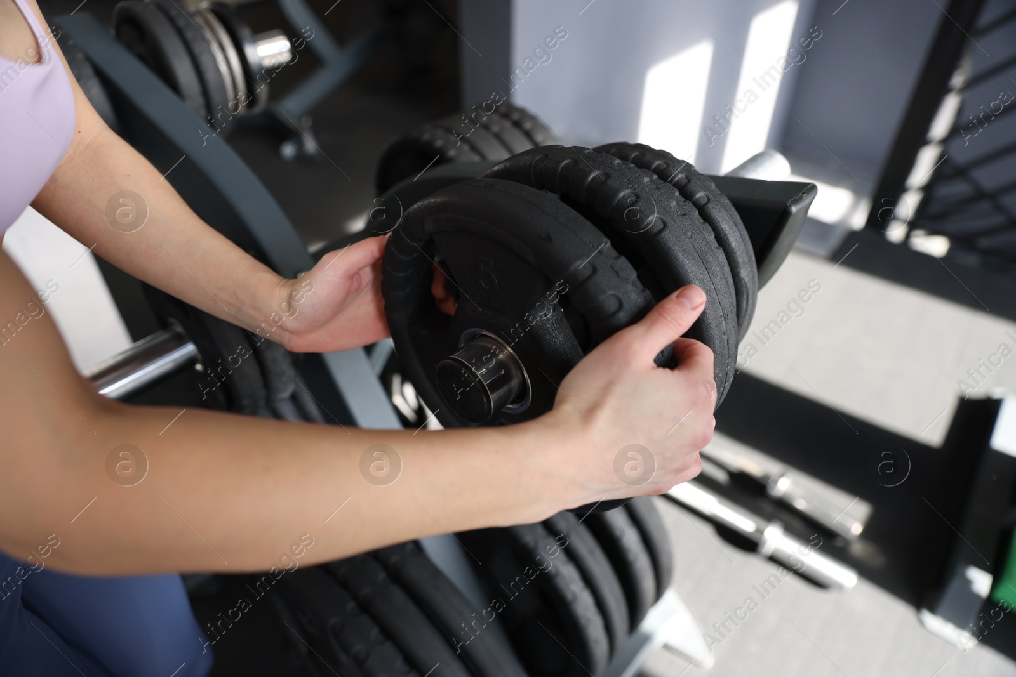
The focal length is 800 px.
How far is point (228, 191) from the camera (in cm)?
82.8
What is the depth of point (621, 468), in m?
0.518
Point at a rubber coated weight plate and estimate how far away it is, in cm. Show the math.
Location: (505, 285)
Endpoints: (383, 275), (651, 301)
Apparent size = √((651 − 383)² + (301 − 275)²) = 269 px
True size ≈ 19.0 cm
Distance from the camera = focal length × true size ÷ apparent size = 800 × 19.0 ÷ 269 = 56.5 cm
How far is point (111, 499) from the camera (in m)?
0.435
